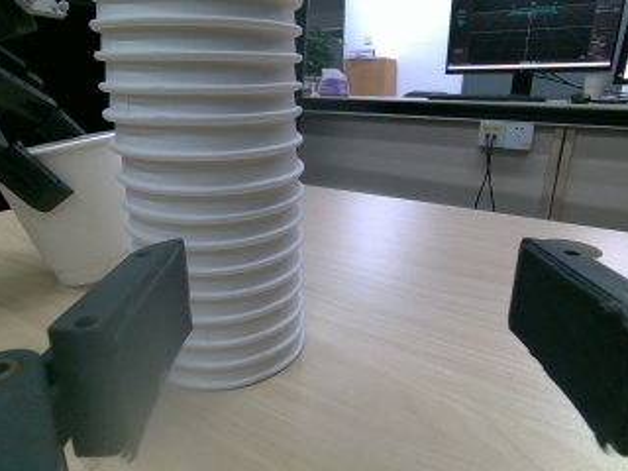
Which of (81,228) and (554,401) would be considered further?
(81,228)

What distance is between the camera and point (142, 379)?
69 millimetres

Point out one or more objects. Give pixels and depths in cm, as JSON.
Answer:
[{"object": "cup", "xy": [77, 220], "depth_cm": 27.3}]

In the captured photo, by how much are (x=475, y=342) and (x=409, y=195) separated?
1470mm

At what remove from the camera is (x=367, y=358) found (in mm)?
224

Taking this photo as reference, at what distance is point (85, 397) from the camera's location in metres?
0.06

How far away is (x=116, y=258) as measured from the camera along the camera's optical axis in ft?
0.96

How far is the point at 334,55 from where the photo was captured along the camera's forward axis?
14.301 ft

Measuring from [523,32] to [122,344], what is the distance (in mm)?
1753

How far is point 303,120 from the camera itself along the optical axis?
5.946 ft

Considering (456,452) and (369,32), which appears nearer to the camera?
(456,452)

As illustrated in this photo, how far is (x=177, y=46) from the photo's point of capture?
0.15 m

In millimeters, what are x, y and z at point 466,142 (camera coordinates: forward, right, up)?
(1490, 532, 326)

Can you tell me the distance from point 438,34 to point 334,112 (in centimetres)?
282.0

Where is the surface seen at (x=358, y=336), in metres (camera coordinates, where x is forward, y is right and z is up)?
(0.243, 0.025, -0.057)

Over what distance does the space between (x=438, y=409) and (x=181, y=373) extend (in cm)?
11.7

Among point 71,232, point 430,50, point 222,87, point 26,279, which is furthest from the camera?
point 430,50

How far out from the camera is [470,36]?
157.5 cm
